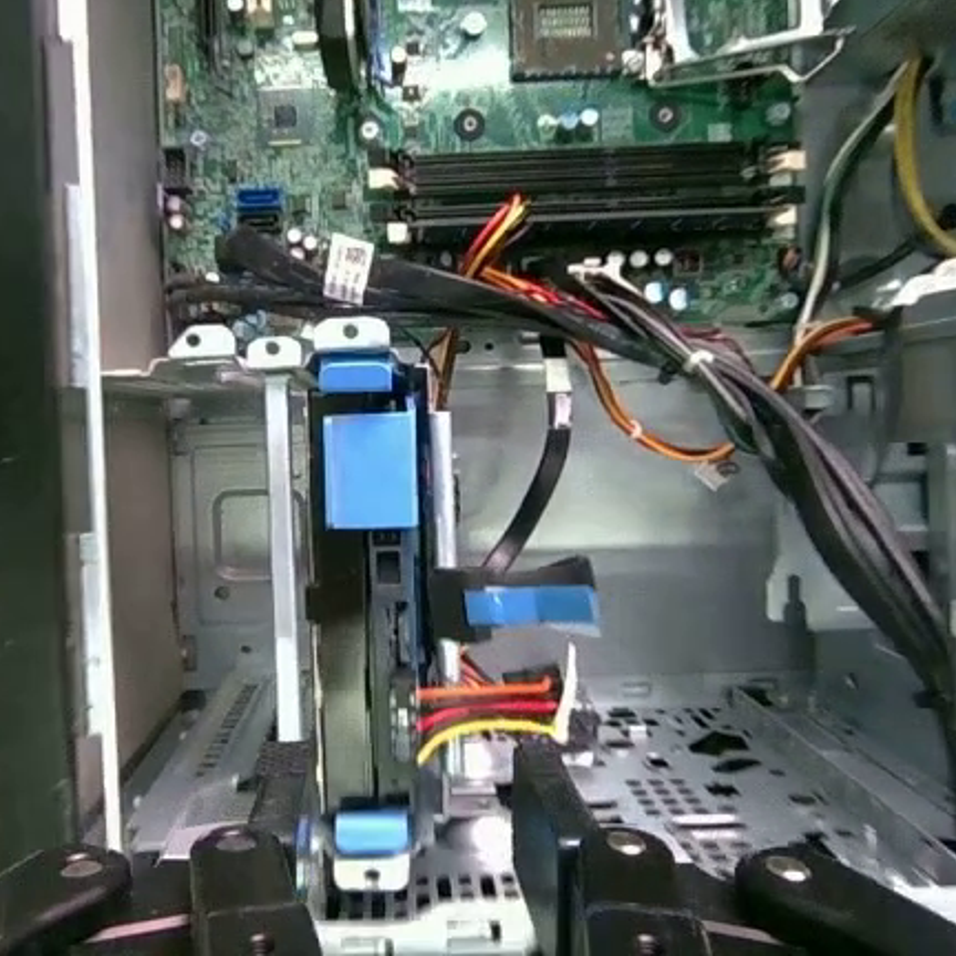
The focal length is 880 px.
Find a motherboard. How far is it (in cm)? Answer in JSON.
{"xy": [390, 60], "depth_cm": 33.6}
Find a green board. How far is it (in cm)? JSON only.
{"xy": [253, 113], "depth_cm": 34.0}
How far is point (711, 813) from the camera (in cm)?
25.4
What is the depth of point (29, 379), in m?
0.186
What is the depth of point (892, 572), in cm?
23.3
